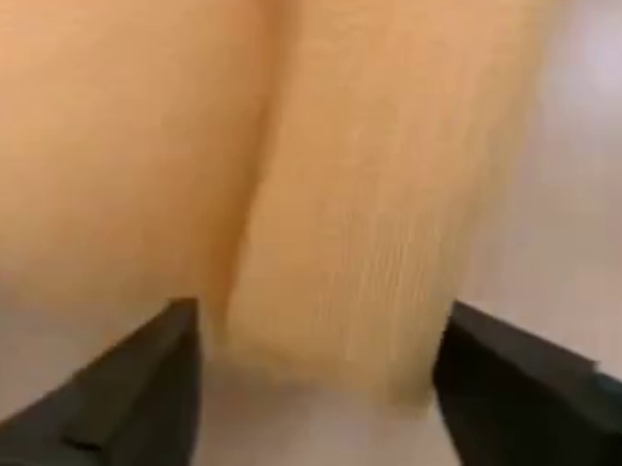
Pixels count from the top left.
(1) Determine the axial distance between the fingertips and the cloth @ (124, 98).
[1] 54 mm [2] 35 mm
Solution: 2
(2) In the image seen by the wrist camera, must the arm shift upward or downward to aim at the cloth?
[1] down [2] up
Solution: 2
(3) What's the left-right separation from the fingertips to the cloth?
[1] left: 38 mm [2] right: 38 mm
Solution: 1
